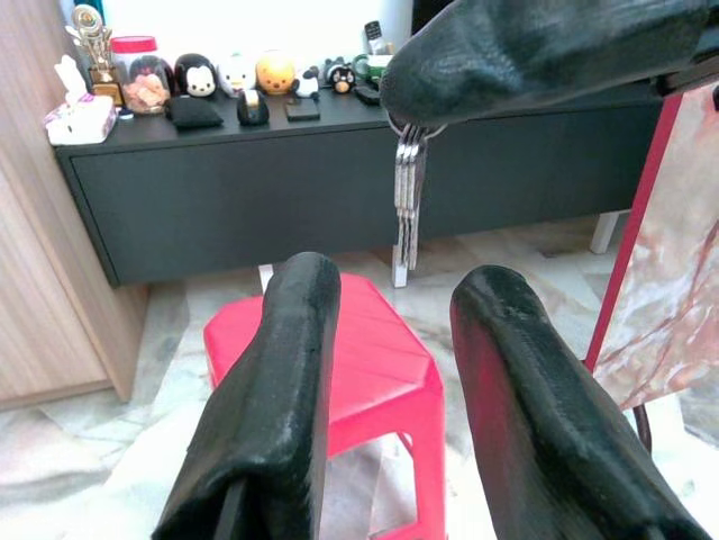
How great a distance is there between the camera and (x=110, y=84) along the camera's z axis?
1090 mm

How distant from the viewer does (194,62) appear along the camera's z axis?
3.854 feet

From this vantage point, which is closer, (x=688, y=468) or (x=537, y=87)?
(x=537, y=87)

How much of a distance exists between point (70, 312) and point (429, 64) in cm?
101.9

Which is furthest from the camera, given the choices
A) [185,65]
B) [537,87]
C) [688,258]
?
[185,65]

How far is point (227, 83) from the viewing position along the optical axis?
119.1 centimetres

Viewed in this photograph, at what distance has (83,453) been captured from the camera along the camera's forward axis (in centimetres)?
97.5

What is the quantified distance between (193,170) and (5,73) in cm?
34.3

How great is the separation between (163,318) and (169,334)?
7.7cm

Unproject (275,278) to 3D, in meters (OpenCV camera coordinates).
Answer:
(-0.020, 0.002, 0.103)

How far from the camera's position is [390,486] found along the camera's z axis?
0.906 meters

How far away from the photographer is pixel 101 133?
909mm

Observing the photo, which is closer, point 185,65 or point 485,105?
point 485,105

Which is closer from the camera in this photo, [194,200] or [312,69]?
[194,200]

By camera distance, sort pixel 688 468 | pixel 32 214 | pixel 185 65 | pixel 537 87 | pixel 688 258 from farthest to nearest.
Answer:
1. pixel 185 65
2. pixel 688 468
3. pixel 32 214
4. pixel 688 258
5. pixel 537 87

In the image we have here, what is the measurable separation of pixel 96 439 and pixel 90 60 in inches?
34.99

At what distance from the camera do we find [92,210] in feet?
3.179

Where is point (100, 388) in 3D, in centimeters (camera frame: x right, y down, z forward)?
(-61.8, 28.0, 106.2)

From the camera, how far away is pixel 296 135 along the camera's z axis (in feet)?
3.289

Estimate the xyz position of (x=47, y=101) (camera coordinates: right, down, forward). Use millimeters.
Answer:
(-635, -338, 908)

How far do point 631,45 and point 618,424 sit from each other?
0.266 feet

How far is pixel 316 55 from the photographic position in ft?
4.344

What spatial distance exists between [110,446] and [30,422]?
22.1 centimetres
